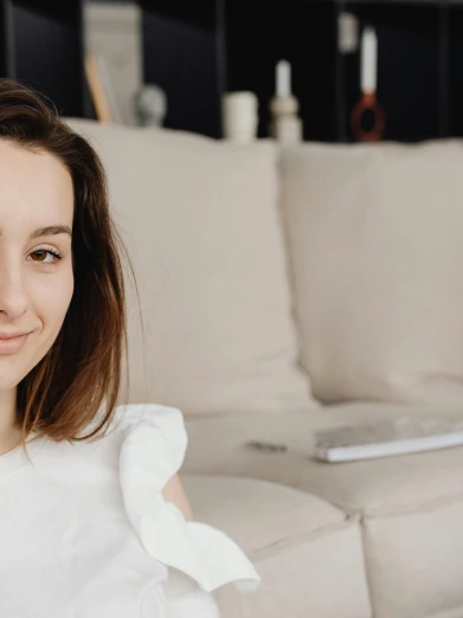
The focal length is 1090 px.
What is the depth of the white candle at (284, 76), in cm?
339.3
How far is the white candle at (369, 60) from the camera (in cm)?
357.6
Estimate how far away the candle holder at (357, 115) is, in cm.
387.3
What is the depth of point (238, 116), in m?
3.221
